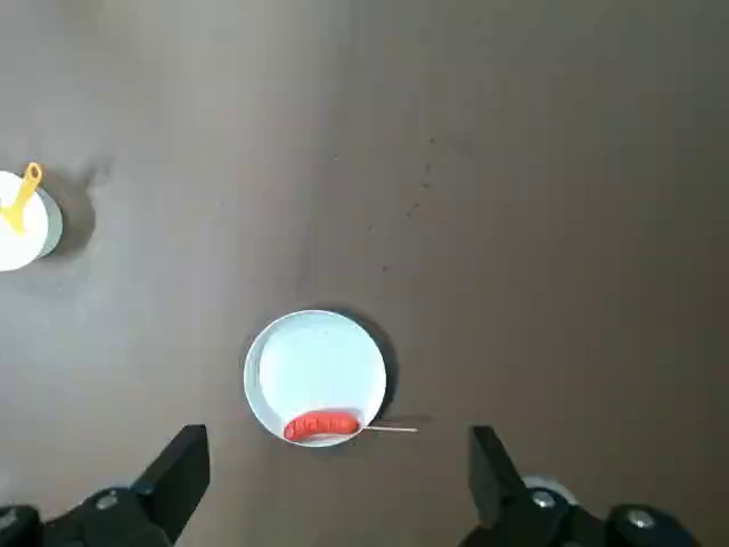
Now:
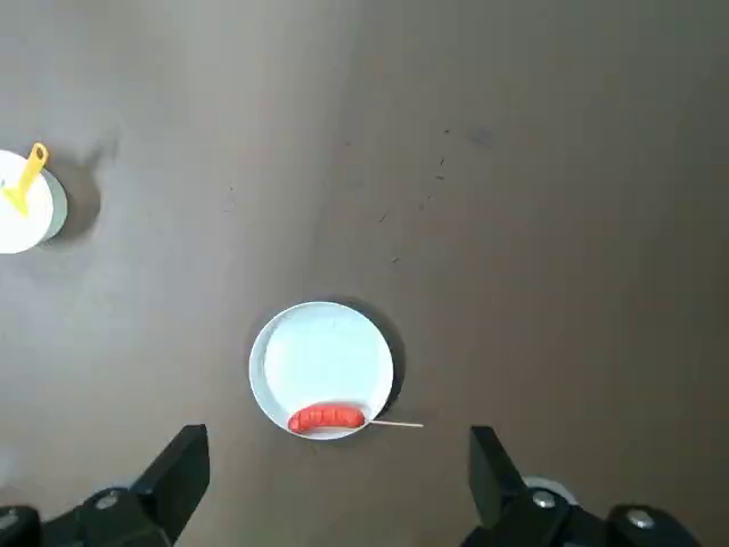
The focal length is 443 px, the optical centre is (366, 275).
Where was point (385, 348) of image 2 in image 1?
[378, 355]
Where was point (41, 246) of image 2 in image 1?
[38, 262]
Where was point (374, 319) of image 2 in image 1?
[366, 327]
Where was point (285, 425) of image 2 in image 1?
[280, 433]
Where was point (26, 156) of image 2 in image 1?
[22, 175]
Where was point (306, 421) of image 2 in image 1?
[301, 429]
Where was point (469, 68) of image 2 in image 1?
[452, 79]
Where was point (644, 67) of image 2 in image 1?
[622, 74]
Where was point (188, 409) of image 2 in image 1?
[185, 420]
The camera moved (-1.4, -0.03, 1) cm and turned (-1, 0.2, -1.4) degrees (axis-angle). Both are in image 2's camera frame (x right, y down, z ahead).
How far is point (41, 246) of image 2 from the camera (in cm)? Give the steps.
In image 1: (38, 262)
Lens distortion: small
With the camera's turn undone = (38, 262) rotated by (1, -0.2, 1.4) degrees = (36, 246)
Parallax in x = 36 − 41 = -5 px, too small to triangulate
Depth ≈ 56.1 cm
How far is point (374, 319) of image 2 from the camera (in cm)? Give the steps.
In image 1: (366, 327)
Lens distortion: small
With the camera's turn undone = (366, 327) rotated by (1, -0.2, 1.4) degrees = (363, 319)
Parallax in x = 363 − 374 = -11 px
Pixels from centre = 363 − 366 = -3 px
Depth = (focal length × move right − pixels from centre × move ahead) ÷ parallax = (443 × (-1.4) − (-3) × 1) ÷ (-11) = (-620.2 − (-3)) ÷ (-11) = -617.2 ÷ (-11) = 56.1 cm
